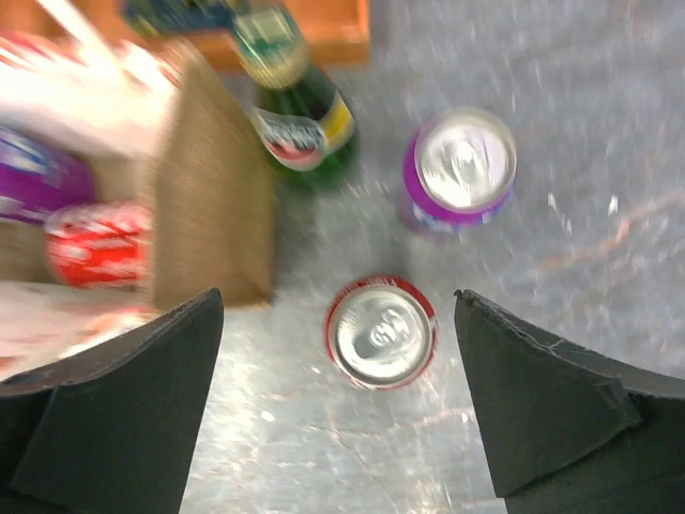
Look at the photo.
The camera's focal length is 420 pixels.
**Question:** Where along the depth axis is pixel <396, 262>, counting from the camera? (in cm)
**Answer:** about 33.8 cm

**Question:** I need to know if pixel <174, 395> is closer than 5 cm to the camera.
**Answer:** no

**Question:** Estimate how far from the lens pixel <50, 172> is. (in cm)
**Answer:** about 30.1 cm

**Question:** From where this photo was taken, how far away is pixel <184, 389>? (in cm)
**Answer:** about 11.4 cm

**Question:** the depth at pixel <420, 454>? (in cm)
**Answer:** about 32.8 cm

